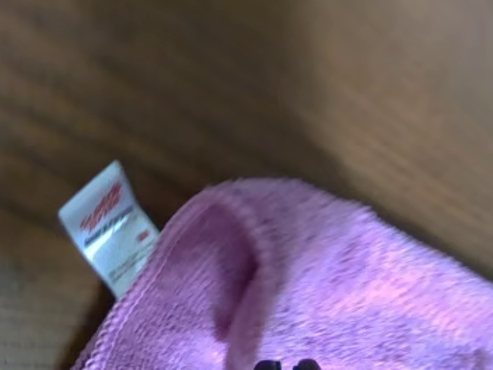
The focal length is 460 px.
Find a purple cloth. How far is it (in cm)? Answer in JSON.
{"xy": [283, 281], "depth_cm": 15.1}
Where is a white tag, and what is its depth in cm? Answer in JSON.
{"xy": [112, 231], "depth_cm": 13.6}
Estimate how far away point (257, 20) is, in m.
0.155
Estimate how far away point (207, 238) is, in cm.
13.6
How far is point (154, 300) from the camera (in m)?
0.131
